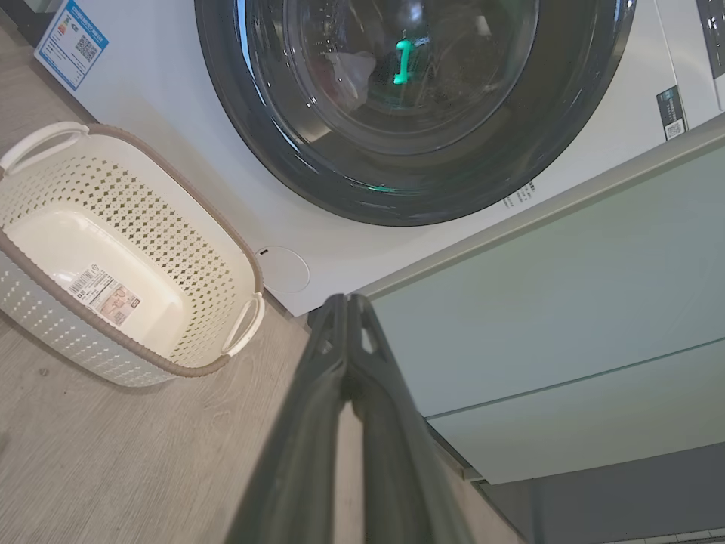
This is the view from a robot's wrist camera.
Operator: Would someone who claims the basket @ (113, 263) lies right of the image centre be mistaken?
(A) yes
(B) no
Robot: A
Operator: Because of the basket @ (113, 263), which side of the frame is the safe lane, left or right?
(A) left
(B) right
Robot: B
